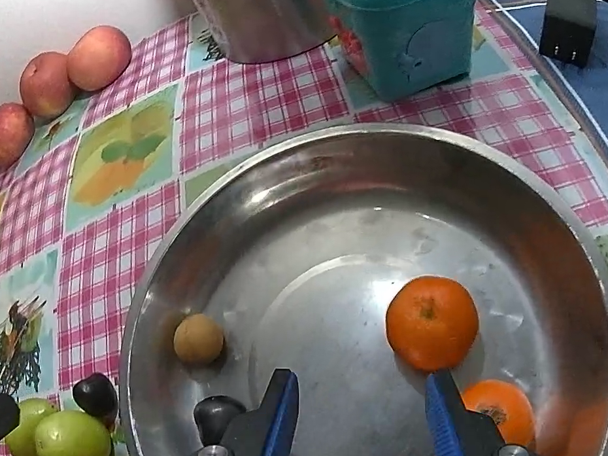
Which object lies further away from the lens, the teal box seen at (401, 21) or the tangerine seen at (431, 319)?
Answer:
The teal box.
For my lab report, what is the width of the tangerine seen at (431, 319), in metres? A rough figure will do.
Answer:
Approx. 0.04 metres.
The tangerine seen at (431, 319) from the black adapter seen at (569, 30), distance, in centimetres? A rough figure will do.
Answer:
Approx. 22 centimetres.
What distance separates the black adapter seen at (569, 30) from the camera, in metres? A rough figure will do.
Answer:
Approx. 0.21 metres.
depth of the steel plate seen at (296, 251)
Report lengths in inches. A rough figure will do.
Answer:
Approx. 8 inches.
